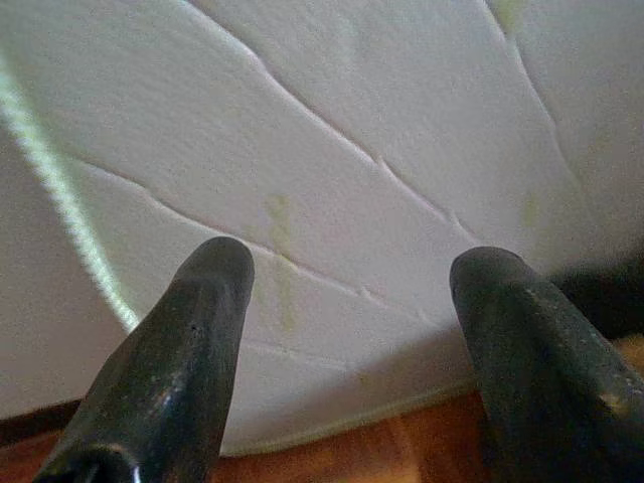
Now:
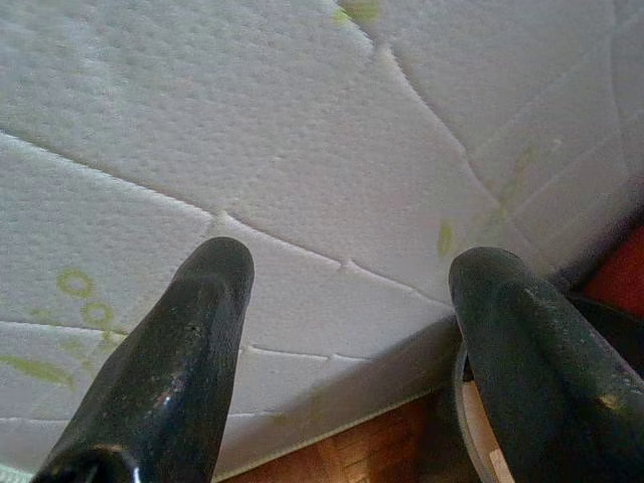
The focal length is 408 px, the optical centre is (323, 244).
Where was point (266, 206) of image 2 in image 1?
[418, 143]
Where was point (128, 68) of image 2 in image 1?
[372, 41]
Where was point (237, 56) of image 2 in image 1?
[428, 36]
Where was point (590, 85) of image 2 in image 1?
out of view
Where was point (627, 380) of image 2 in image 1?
on the gripper
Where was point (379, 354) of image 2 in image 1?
hidden
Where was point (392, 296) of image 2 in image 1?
hidden
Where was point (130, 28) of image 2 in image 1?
[380, 18]
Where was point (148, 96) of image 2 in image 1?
[376, 58]
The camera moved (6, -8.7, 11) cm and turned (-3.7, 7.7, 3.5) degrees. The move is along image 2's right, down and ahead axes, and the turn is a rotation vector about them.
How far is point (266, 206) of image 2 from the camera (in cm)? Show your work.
Match in image 1: (418, 143)
Lens distortion: small
With the camera's turn undone = (418, 143) rotated by (3.7, -7.7, -3.5) degrees = (356, 113)
Disparity in y = 113 - 206 = -93 px
Pixels from centre = 113 - 244 = -131 px
Depth = (focal length * move down - pixels from centre * move ahead) / disparity = (408 * (-8.7) - (-131) * 11) / (-93) = (-3549.6 - (-1441)) / (-93) = -2108.6 / (-93) = 22.7 cm
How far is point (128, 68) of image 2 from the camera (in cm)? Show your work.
Match in image 1: (372, 41)
Lens distortion: small
With the camera's turn undone = (372, 41) rotated by (3.7, -7.7, -3.5) degrees = (304, 7)
Disparity in x = 304 - 128 = 176 px
Pixels from centre = 304 - 323 = -19 px
Depth = (focal length * move right - pixels from centre * move ahead) / disparity = (408 * 6 - (-19) * 11) / 176 = (2448 - (-209)) / 176 = 2657 / 176 = 15.1 cm
